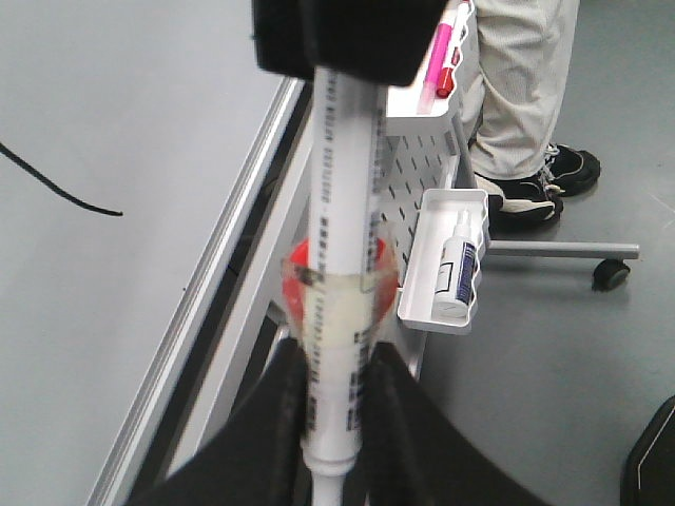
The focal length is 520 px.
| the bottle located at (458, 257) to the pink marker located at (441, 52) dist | 235 mm |
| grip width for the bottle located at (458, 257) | 39 mm |
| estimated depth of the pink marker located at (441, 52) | 559 mm |
